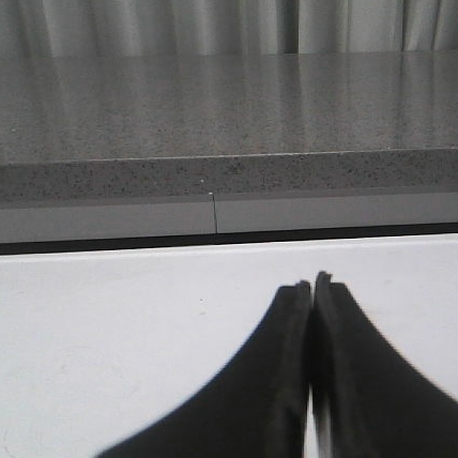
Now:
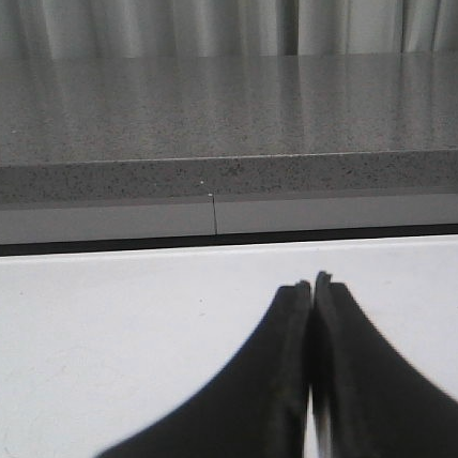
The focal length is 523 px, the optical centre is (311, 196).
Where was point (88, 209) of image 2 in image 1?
[88, 207]
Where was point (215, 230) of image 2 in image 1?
[216, 229]
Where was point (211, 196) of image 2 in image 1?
[211, 195]
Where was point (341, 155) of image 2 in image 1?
[342, 154]
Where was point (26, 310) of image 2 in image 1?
[26, 309]
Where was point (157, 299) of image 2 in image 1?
[157, 298]
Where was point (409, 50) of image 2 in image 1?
[409, 49]
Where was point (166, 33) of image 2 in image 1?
[166, 32]
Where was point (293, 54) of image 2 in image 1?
[293, 52]
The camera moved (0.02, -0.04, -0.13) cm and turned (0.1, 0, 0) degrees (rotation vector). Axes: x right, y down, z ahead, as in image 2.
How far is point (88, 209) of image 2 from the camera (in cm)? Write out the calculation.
Match in image 1: (88, 207)
Lens distortion: small
Corrected for the turn = (88, 207) rotated by (-0.1, 0, 0) degrees = (88, 208)
Shift in y = 208 − 209 = -1 px, too small to triangulate
Estimated depth ≈ 52.2 cm
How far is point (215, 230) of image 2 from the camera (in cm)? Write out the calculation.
Match in image 1: (216, 229)
Lens distortion: small
Corrected for the turn = (216, 229) rotated by (-0.1, 0, 0) degrees = (216, 230)
Shift in x = 216 − 215 = 1 px, too small to triangulate
Estimated depth ≈ 54.6 cm
